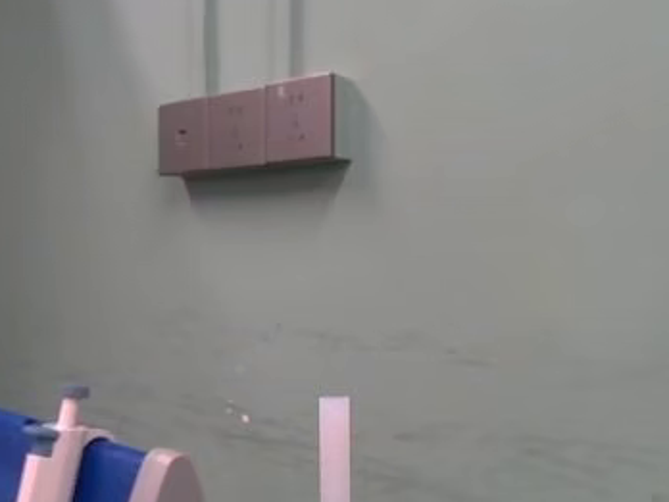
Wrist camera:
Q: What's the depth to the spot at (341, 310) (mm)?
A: 798 millimeters
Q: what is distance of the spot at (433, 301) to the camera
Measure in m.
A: 0.737 meters
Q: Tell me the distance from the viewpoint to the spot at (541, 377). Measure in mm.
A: 675 millimeters
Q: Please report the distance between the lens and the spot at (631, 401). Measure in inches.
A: 24.9 inches
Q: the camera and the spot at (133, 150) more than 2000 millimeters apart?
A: Nope
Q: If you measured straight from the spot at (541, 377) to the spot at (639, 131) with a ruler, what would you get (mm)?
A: 223 millimeters
